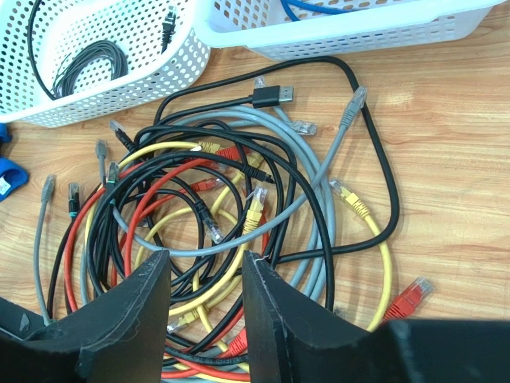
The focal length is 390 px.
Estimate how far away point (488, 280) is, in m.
0.271
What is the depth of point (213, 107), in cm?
41.4
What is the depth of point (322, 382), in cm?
4.6
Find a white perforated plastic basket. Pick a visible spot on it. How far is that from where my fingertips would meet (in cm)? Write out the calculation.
Where the fingertips would meet: at (203, 262), depth ≈ 14.9 cm
White perforated plastic basket: at (392, 23), depth ≈ 27.3 cm
Forward = object depth - fingertip depth = 27.3 - 14.9 = 12.4 cm
Right of the fingertips ≈ 13.3 cm
Down from the fingertips ≈ -15.4 cm
Total distance = √(forward² + right² + down²) = √(12.4² + 13.3² + (-15.4)²) = 23.8 cm
